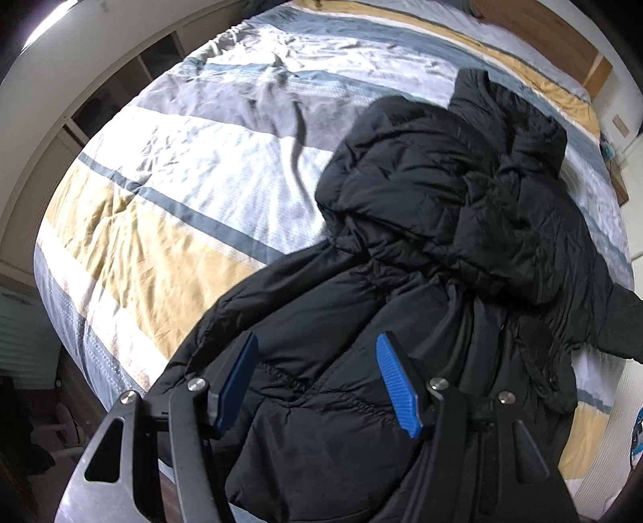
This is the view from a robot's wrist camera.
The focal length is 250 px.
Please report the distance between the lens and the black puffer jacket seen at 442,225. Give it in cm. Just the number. 23.0
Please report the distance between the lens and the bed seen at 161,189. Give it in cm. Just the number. 36.2
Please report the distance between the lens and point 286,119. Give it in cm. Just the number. 39.3
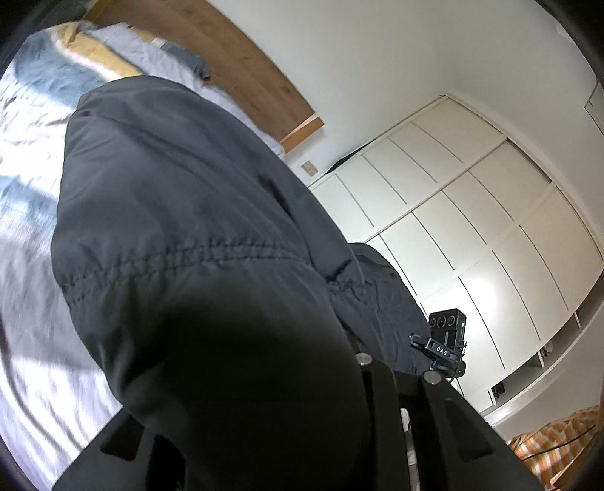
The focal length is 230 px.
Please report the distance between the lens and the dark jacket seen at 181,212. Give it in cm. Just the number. 9.3
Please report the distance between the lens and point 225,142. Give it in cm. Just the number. 12.9
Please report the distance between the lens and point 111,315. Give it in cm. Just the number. 6.3
